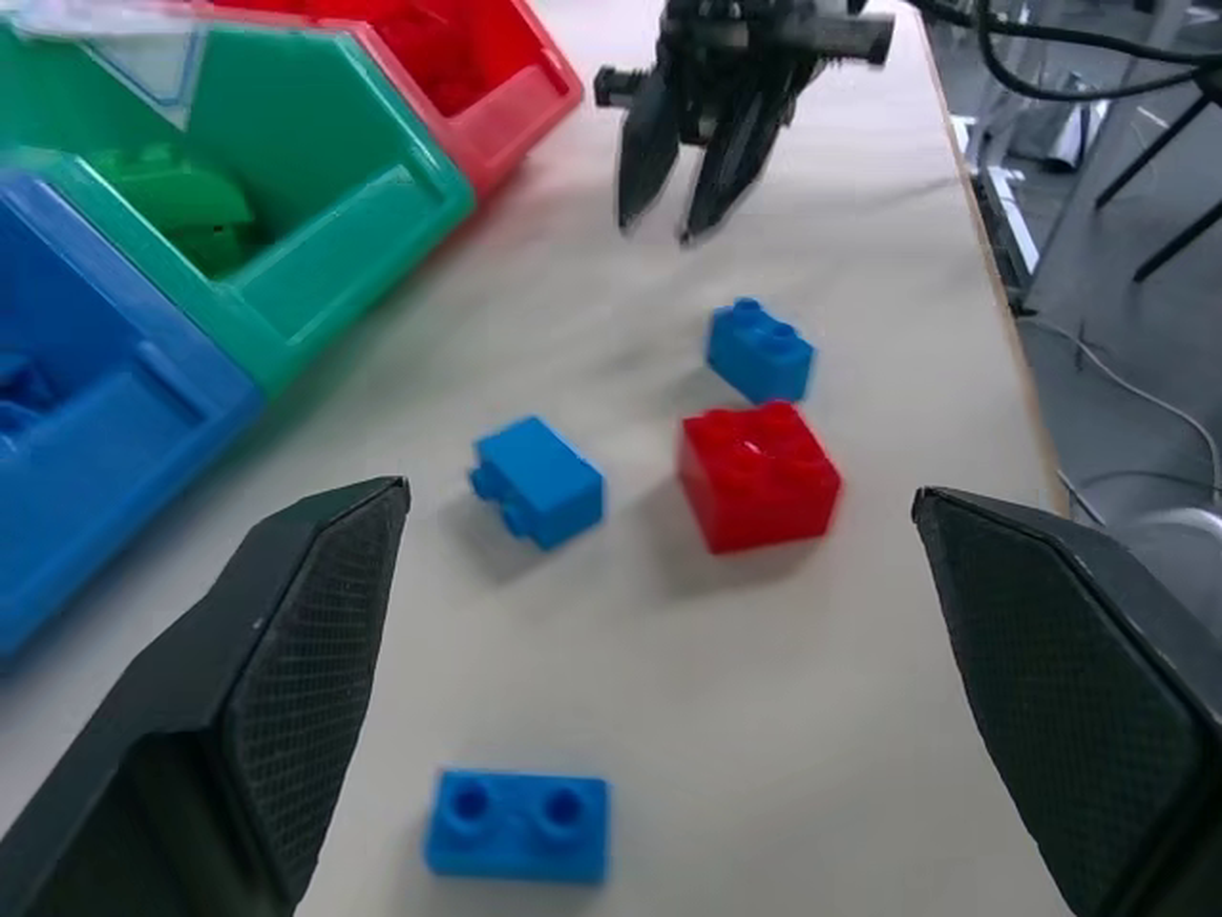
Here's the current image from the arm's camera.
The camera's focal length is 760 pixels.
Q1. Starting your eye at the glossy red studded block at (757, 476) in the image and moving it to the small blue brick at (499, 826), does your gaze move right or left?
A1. Left.

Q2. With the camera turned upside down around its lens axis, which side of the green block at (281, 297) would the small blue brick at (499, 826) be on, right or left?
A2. Left.

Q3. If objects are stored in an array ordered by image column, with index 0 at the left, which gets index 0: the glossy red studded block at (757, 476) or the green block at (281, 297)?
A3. The green block.

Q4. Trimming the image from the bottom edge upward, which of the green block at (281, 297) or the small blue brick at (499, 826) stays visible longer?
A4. The green block.

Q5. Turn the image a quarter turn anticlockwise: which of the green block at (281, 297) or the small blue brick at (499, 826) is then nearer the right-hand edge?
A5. The small blue brick.

